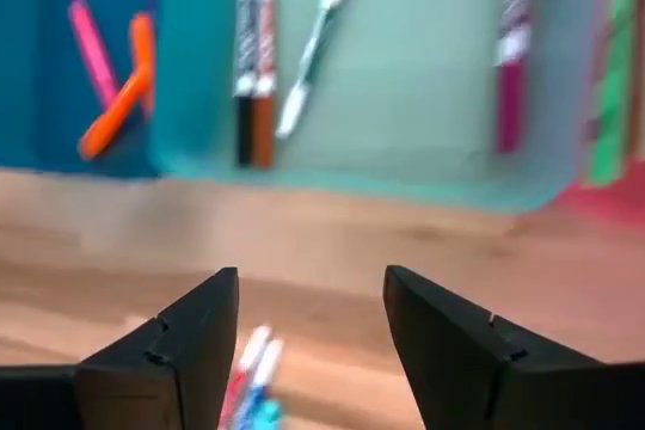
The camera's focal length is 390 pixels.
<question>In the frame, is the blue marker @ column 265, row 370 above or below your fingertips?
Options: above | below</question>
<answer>below</answer>
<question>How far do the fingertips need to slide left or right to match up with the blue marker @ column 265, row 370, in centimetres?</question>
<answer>1.9 centimetres left</answer>
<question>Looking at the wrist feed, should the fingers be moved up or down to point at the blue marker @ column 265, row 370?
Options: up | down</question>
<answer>down</answer>
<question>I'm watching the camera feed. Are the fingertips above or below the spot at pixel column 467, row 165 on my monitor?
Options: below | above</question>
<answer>below</answer>
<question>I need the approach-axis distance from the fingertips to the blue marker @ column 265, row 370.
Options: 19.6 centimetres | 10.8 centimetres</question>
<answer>10.8 centimetres</answer>
